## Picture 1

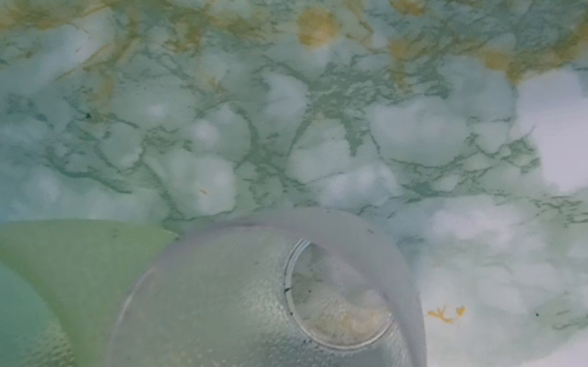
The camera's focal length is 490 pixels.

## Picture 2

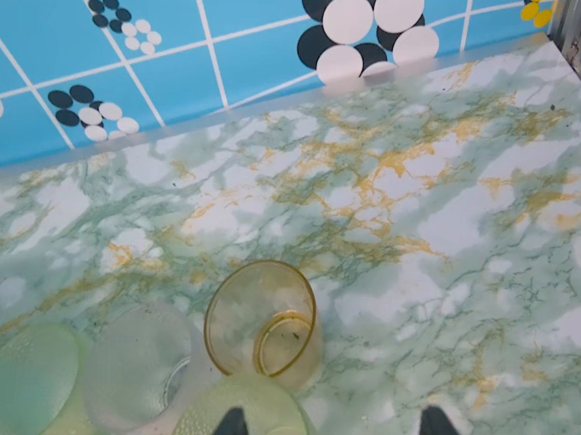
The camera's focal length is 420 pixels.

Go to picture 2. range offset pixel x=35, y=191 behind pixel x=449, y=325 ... 187 millimetres
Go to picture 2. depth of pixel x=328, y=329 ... 338 millimetres
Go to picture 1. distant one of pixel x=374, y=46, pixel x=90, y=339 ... pixel x=374, y=46
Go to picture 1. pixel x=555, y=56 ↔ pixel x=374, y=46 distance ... 65 millimetres
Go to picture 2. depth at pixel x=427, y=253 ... 345 millimetres
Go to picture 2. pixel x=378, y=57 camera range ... 482 millimetres
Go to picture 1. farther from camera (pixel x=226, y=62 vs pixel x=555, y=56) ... pixel x=226, y=62
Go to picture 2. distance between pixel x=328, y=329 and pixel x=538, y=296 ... 162 millimetres
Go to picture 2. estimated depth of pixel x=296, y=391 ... 321 millimetres
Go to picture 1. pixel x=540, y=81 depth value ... 157 millimetres
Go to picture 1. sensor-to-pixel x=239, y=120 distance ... 194 millimetres
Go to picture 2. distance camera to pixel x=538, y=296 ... 306 millimetres
